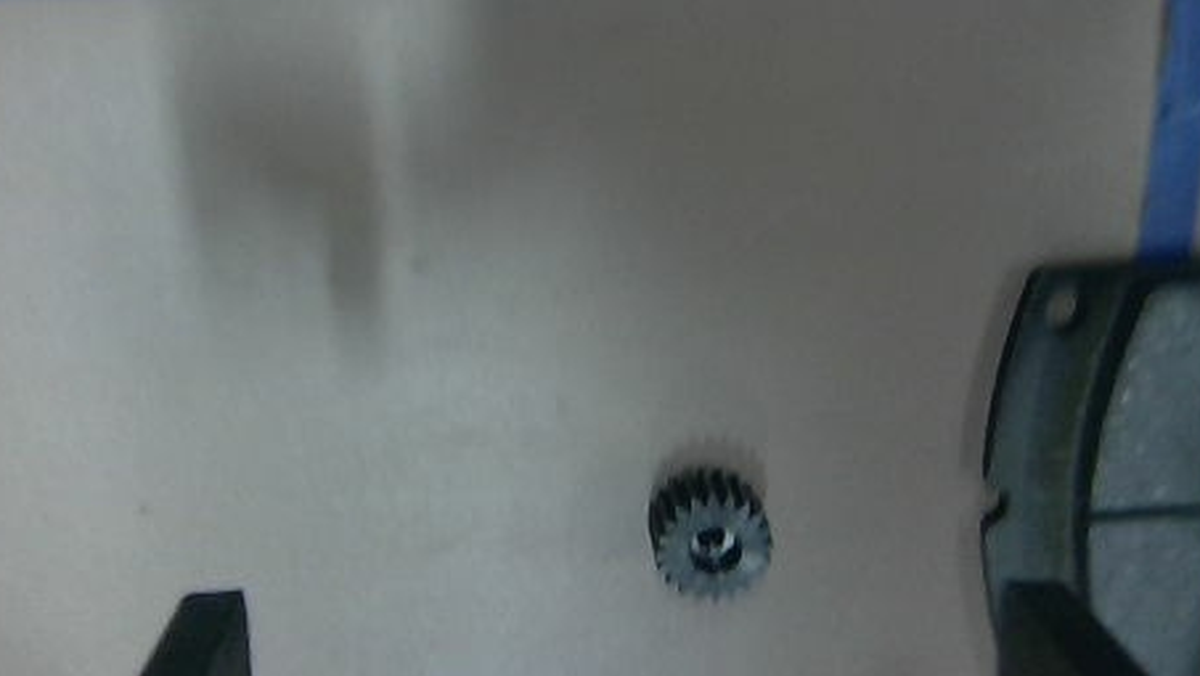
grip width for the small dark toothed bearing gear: 2cm
